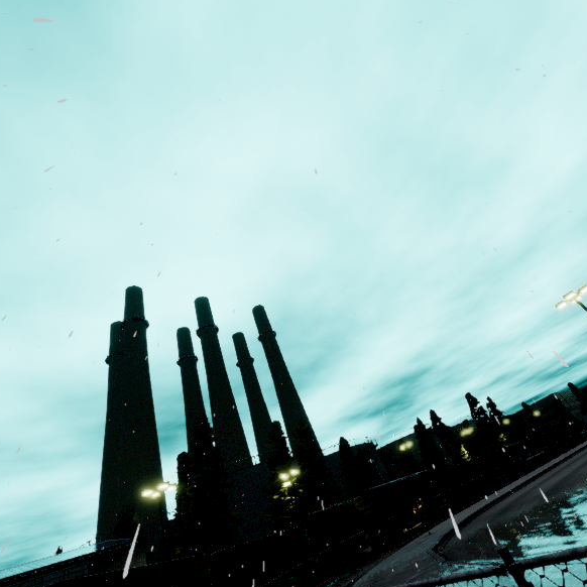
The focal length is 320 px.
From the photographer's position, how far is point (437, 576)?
43.3ft

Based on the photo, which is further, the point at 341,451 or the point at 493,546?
the point at 341,451

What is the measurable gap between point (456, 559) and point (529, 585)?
65.3ft

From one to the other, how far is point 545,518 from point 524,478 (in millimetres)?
35144

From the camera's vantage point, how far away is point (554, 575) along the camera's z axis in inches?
320

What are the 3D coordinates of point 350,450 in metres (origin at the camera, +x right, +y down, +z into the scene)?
(9.25, 25.59, 53.37)

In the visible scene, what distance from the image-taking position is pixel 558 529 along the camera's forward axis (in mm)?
13517

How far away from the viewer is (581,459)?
126ft

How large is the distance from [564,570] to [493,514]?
3233 centimetres

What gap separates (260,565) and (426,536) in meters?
15.0

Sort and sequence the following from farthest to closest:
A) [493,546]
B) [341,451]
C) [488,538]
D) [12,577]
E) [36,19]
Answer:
[341,451] > [12,577] > [488,538] > [493,546] > [36,19]

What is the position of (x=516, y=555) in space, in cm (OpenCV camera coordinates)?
(842, 987, 1246)

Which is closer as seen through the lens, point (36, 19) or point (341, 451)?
point (36, 19)

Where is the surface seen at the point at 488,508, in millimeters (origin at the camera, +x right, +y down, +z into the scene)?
(18010, 19893, 30428)

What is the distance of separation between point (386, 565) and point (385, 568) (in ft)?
4.60

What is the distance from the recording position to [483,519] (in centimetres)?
2562

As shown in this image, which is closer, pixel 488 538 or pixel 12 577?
pixel 488 538

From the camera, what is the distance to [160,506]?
24887mm

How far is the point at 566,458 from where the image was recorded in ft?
161

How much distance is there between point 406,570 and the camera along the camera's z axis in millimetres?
17357

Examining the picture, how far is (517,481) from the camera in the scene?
4379cm

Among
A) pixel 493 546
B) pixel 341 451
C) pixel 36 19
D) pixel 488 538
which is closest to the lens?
pixel 36 19

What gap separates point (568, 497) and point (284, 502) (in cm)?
2783
